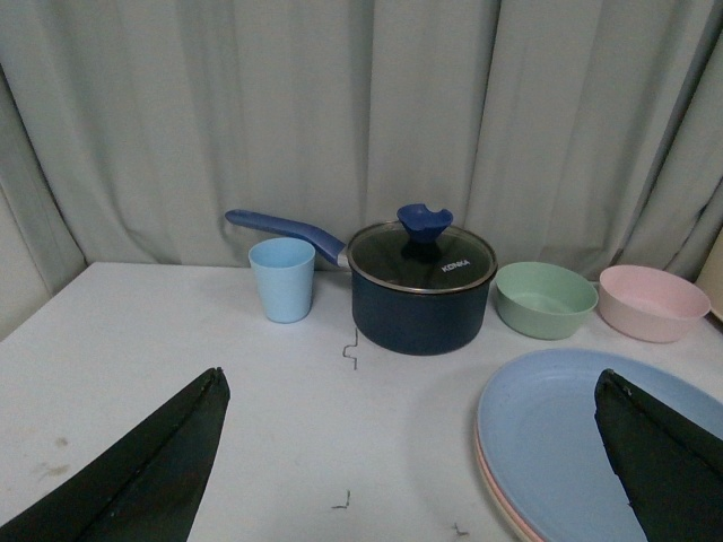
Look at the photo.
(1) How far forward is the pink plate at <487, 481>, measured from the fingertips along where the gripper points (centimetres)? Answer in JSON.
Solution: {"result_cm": 14.4}
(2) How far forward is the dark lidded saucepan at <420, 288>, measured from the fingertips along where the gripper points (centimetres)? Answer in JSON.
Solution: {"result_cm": 30.8}
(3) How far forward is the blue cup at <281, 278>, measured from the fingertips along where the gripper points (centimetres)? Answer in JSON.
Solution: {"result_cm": 35.7}
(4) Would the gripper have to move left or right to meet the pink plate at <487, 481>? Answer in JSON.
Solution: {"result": "right"}
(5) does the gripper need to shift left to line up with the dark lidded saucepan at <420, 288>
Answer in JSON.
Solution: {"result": false}
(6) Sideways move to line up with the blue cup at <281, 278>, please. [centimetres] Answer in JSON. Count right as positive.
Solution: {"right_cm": -9.7}
